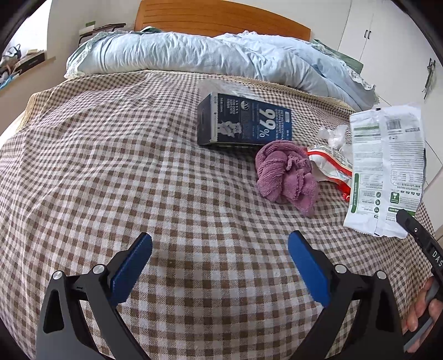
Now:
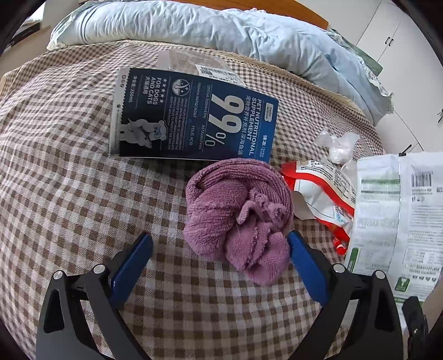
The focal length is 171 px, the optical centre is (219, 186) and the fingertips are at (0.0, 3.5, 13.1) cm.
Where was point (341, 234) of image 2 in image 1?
[346, 189]
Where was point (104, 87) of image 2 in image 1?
[162, 107]
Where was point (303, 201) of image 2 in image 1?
[316, 167]
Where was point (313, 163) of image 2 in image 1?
[317, 145]
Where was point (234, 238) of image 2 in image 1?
[287, 179]
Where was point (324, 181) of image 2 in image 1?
[326, 154]
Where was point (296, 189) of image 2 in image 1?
[311, 159]
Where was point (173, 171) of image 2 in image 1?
[237, 157]
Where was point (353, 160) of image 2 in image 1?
[346, 143]
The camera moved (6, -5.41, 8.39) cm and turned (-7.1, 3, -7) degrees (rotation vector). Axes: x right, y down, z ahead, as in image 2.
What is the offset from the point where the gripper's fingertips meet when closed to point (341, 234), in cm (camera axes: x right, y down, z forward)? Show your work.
Match in image 1: (346, 189)
Lens distortion: too large to triangulate
Estimated depth ~ 15.1 cm
Right of the camera ~ 13.9 cm
Down from the camera ~ 5.5 cm
From the fingertips = (right, down, depth) - fingertips = (13.9, 5.5, 15.1) - (0.0, 3.5, 13.1) = (13.9, 2.0, 2.0) cm
Between the fingers? no
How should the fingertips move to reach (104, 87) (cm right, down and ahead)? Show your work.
Match in image 1: (162, 107)
Lens distortion: too large to triangulate
Estimated depth ~ 16.5 cm
Right of the camera ~ -15.7 cm
Down from the camera ~ -13.5 cm
From the fingertips = (right, down, depth) - fingertips = (-15.7, -13.5, 16.5) - (0.0, 3.5, 13.1) = (-15.7, -17.0, 3.4) cm
Between the fingers? no
